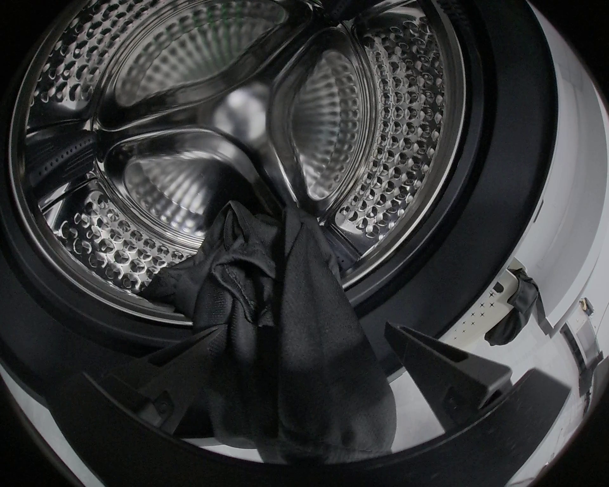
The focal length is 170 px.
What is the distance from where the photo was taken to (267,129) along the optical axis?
22.0cm

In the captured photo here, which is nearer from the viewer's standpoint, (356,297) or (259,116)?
(356,297)

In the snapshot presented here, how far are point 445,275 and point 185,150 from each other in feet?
1.15

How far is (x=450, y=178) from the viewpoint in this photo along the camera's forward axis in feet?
0.34

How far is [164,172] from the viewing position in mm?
203

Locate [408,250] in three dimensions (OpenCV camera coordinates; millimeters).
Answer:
(90, 7, 128)

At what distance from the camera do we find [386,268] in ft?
0.44

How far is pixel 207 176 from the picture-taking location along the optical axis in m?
0.24

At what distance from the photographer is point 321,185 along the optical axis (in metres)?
0.34

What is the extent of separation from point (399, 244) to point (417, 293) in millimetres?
46

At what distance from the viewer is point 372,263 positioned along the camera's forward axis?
0.14 meters

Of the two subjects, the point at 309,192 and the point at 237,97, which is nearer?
the point at 237,97

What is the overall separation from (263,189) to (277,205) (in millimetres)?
43

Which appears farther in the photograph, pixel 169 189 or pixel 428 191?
pixel 169 189

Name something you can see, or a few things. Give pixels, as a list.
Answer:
- door seal (495,158)
- drum (158,82)

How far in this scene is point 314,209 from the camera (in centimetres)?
35.1

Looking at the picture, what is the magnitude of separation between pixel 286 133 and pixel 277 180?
3.23 inches

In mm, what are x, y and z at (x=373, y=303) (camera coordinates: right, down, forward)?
(57, 51, 126)
